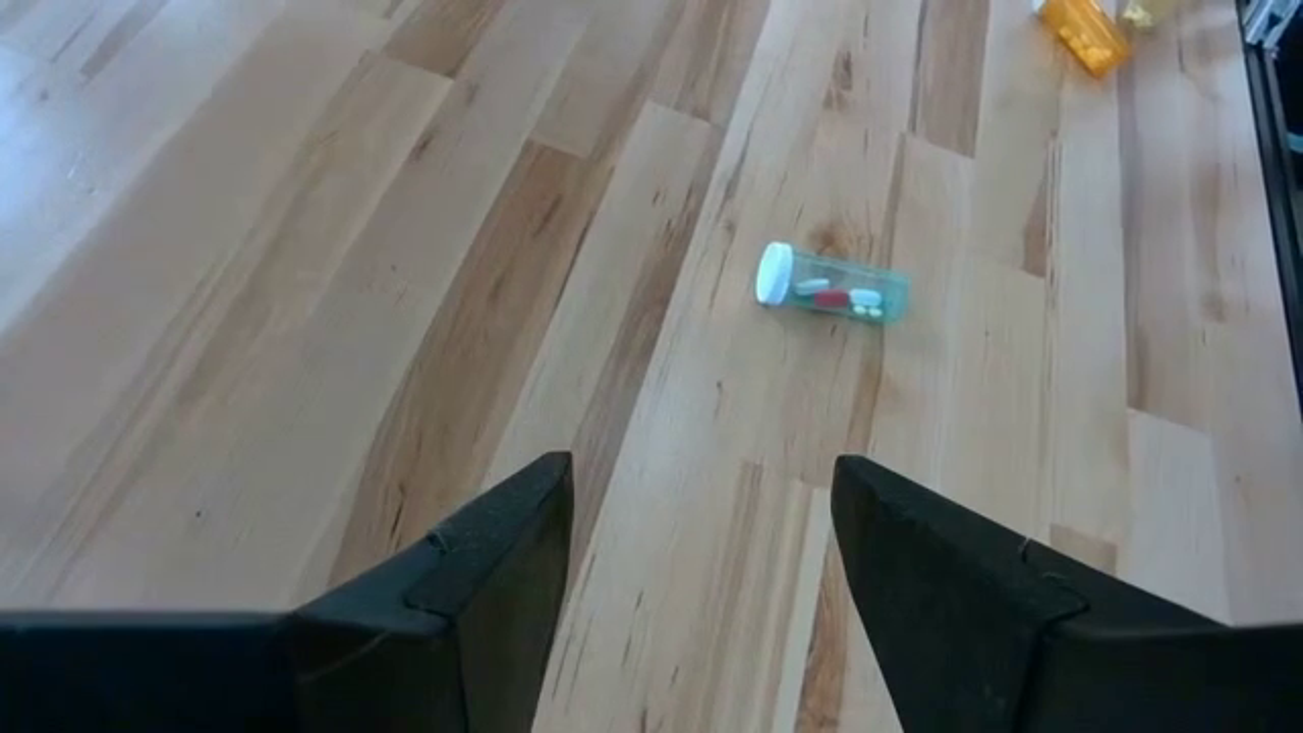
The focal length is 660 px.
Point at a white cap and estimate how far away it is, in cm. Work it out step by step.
Pixel: (776, 261)
Endpoints: (769, 305), (778, 242)
Span in the image = sqrt((778 - 769)^2 + (305 - 242)^2) = 64 px
Actual span ≈ 2.7 cm
Distance = focal length * actual span / span in the image = 660 * 2.7 / 64 = 27.8 cm
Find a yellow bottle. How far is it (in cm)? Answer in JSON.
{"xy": [1092, 51], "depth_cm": 39.7}
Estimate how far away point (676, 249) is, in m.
0.30
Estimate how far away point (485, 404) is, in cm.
25.4
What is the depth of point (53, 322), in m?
0.24
